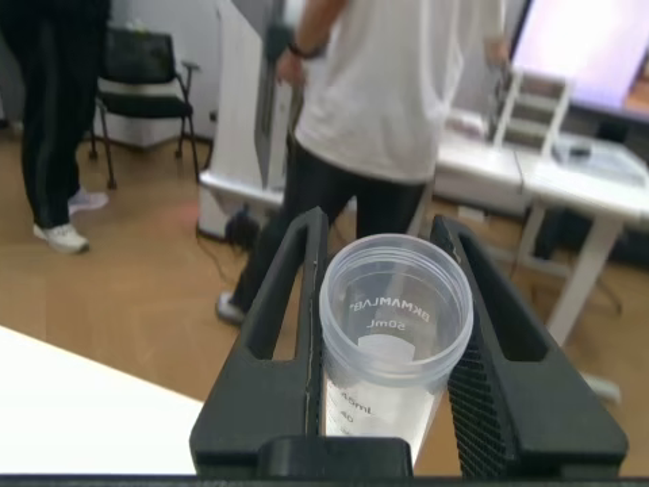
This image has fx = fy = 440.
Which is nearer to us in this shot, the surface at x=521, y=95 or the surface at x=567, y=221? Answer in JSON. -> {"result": "surface at x=521, y=95"}
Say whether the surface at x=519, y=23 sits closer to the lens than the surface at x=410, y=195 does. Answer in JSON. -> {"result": false}
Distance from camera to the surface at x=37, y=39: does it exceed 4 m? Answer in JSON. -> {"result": false}
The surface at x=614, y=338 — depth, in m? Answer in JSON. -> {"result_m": 1.87}
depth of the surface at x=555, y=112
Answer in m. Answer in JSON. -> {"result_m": 1.55}
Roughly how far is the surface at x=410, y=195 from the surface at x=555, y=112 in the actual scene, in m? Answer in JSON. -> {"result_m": 0.77}
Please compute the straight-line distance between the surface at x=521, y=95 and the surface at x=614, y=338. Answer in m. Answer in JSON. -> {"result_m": 1.16}
